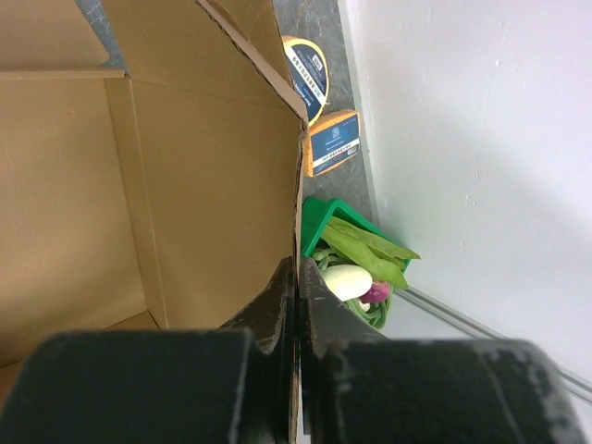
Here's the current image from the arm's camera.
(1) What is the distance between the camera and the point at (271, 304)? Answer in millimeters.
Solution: Close to 97 mm.
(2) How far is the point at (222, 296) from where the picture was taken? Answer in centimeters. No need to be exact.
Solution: 24 cm.
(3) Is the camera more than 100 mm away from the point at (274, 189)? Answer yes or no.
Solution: Yes.
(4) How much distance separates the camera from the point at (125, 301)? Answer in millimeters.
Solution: I'd say 394 mm.
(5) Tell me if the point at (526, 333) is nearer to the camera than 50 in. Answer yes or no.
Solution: Yes.
